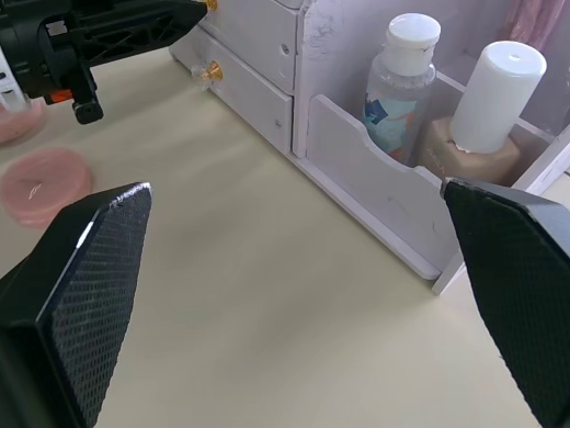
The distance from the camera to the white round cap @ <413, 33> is 19.4 centimetres.
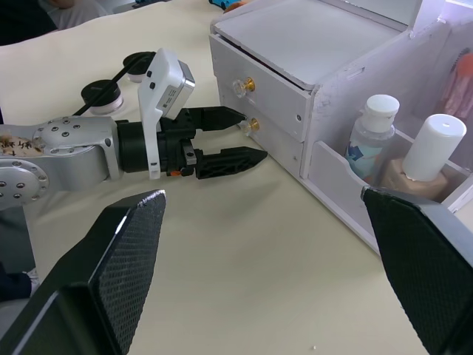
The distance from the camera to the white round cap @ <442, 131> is 18.5 centimetres.
